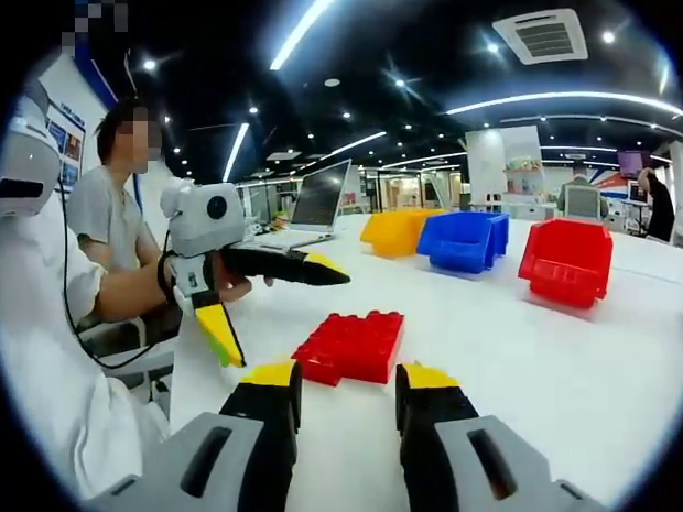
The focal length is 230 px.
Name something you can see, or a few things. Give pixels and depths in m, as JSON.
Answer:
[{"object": "blocks", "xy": [351, 344], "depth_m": 0.150}]

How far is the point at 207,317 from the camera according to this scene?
0.14 metres

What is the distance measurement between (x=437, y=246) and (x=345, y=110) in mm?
4084

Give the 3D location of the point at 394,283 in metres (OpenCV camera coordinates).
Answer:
(0.073, 0.038, 0.311)

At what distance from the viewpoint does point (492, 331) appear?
0.541 feet

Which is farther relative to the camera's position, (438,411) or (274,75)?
(274,75)

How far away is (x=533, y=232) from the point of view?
20.4cm

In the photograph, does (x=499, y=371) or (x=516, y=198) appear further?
(x=516, y=198)

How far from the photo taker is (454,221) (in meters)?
0.41

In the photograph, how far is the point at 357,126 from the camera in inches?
163.38

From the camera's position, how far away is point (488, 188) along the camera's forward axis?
383.6 cm

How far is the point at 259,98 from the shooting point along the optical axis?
111.20 inches

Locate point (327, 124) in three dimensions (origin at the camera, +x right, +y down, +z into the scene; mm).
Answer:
(-285, -2584, 4051)

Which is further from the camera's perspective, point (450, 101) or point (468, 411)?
point (450, 101)

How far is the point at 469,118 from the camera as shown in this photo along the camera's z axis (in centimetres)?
344.4

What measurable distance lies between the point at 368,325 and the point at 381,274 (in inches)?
7.65

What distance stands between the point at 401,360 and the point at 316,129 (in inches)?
192.37

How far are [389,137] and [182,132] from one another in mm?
4374
